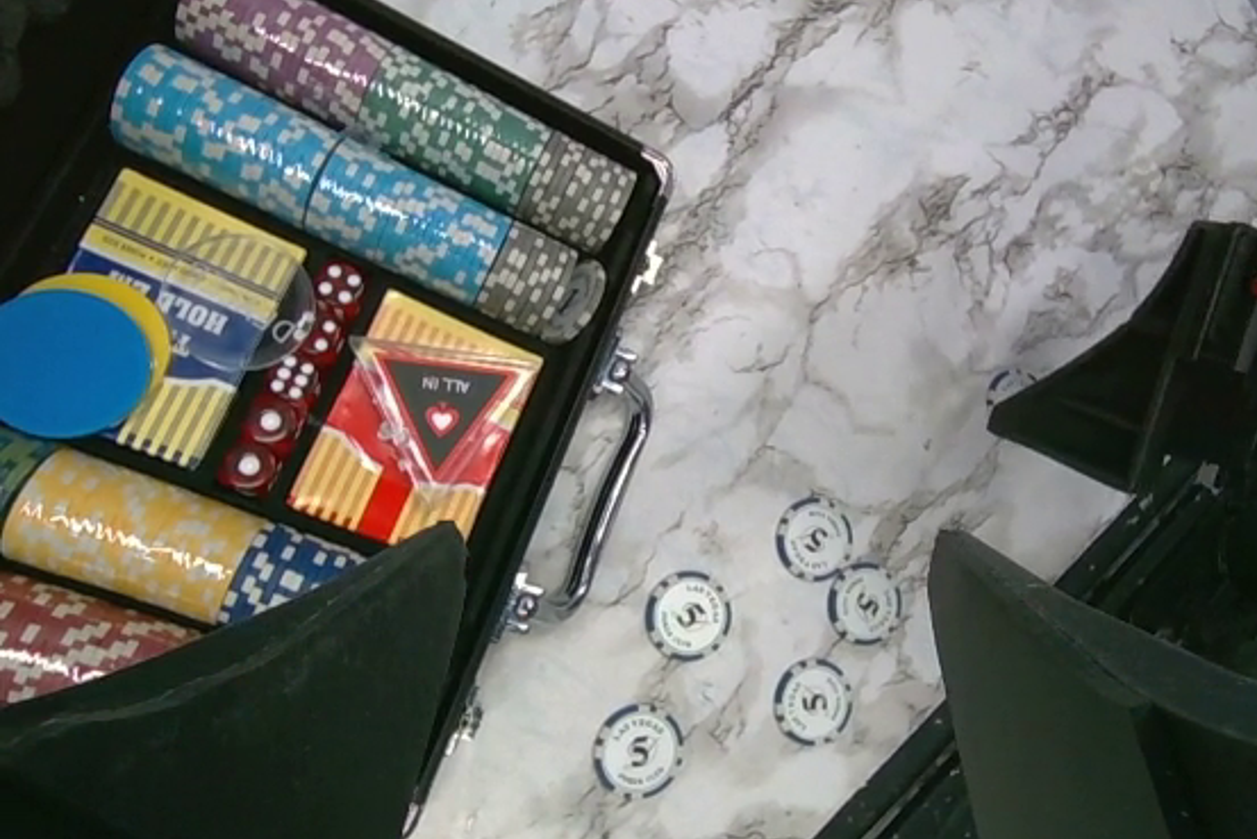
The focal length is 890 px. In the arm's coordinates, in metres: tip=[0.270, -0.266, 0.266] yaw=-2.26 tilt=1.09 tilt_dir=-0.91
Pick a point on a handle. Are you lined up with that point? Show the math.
Handle: pixel (533, 605)
Where the gripper would land, going straight down: (504, 577)
Gap right in the image ≈ 0.013 m
Gap up in the image ≈ -0.011 m
Image right, in the arm's axes = (cos(yaw), sin(yaw)) = (cos(-2.26), sin(-2.26)) = (-0.636, -0.772)
Image up, in the arm's axes = (-sin(yaw), cos(yaw)) = (0.772, -0.636)
Move = gap right * image right + gap up * image up = 0.013 * (-0.636, -0.772) + (-0.011) * (0.772, -0.636) = (-0.017, -0.003) m
Target = tip + move = (0.270, -0.266) + (-0.017, -0.003) = (0.253, -0.269) m
Length of the move = sqrt((-0.017)^2 + (-0.003)^2) = 0.017 m
Lined up (within 0.02 m)? 0.017 < 0.02, so yes
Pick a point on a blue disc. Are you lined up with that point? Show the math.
Blue disc: pixel (73, 351)
Where the gripper would land, going straight down: (504, 577)
Gap right in the image ≈ -0.146 m
Gap up in the image ≈ 0.073 m
Image right, in the arm's axes = (cos(yaw), sin(yaw)) = (cos(-2.26), sin(-2.26)) = (-0.636, -0.772)
Image up, in the arm's axes = (-sin(yaw), cos(yaw)) = (0.772, -0.636)
Move = gap right * image right + gap up * image up = -0.146 * (-0.636, -0.772) + 0.073 * (0.772, -0.636) = (0.149, 0.066) m
Target = tip + move = (0.270, -0.266) + (0.149, 0.066) = (0.419, -0.200) m
Length of the move = sqrt(0.149^2 + 0.066^2) = 0.163 m
Lined up (within 0.02 m)? 0.163 >= 0.02, so no
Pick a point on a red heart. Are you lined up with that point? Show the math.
Red heart: pixel (442, 417)
Where the gripper would land, going straight down: (504, 577)
Gap right in the image ≈ -0.026 m
Gap up in the image ≈ 0.060 m
Image right, in the arm's axes = (cos(yaw), sin(yaw)) = (cos(-2.26), sin(-2.26)) = (-0.636, -0.772)
Image up, in the arm's axes = (-sin(yaw), cos(yaw)) = (0.772, -0.636)
Move = gap right * image right + gap up * image up = -0.026 * (-0.636, -0.772) + 0.060 * (0.772, -0.636) = (0.063, -0.018) m
Target = tip + move = (0.270, -0.266) + (0.063, -0.018) = (0.333, -0.284) m
Length of the move = sqrt(0.063^2 + (-0.018)^2) = 0.066 m
Lined up (within 0.02 m)? 0.066 >= 0.02, so no
